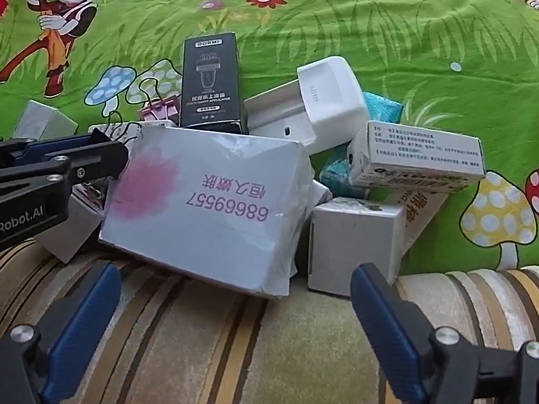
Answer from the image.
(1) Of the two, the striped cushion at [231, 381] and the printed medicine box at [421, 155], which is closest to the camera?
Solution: The striped cushion
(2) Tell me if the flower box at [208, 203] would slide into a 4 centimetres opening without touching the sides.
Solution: No
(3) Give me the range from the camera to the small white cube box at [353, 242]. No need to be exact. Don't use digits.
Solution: Fifteen centimetres
